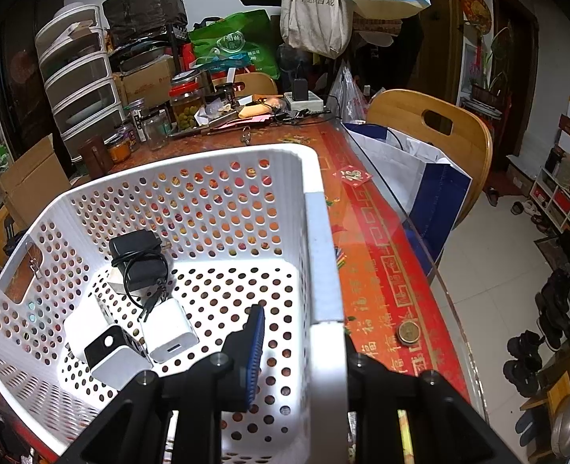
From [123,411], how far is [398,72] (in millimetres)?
1174

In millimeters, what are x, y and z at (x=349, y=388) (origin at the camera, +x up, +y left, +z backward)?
(-52, -22, -67)

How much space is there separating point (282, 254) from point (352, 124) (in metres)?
0.500

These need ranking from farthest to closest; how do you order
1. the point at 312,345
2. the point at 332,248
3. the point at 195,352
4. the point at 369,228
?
1. the point at 369,228
2. the point at 195,352
3. the point at 332,248
4. the point at 312,345

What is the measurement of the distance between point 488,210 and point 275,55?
1845 millimetres

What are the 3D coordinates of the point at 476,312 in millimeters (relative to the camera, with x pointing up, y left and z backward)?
(-387, -977, -901)

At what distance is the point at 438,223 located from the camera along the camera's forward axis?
0.470m

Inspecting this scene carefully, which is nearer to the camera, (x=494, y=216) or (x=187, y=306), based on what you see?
(x=187, y=306)

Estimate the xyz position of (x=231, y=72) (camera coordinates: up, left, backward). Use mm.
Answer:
(735, 245, -929)

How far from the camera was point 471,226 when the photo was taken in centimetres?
132.5

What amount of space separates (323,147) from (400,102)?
1.034 ft

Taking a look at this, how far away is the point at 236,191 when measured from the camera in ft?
0.659

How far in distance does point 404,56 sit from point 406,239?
3.185 ft

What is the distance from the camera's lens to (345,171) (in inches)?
15.36

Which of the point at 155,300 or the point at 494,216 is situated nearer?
the point at 155,300

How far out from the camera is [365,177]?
0.373 metres

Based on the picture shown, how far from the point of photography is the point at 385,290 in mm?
220

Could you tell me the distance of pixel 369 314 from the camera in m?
0.204

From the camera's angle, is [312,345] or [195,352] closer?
[312,345]

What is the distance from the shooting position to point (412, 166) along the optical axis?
0.443 m

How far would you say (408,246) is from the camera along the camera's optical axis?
258mm

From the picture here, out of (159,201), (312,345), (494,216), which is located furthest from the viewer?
(494,216)

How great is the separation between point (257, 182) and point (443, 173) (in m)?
0.428
